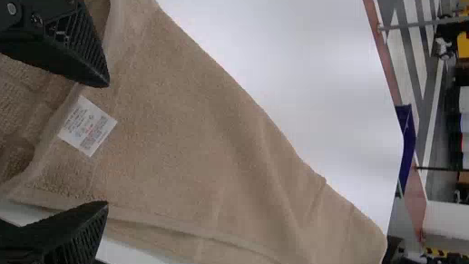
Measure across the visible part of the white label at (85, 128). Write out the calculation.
Real size: about 3.1 cm
Opposite edges: (73, 146), (99, 108)
Size in the image = sqrt((99 - 73)^2 + (146 - 108)^2) = 46 px
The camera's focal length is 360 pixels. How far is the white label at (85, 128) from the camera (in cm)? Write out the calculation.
Distance = focal length * real size / size in the image = 360 * 3.1 / 46 = 24.3 cm
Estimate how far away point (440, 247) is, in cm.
639.0
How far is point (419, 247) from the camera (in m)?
6.19
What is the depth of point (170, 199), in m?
0.30
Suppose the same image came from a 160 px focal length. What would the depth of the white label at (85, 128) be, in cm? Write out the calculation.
Distance = focal length * real size / size in the image = 160 * 3.1 / 46 = 10.8 cm
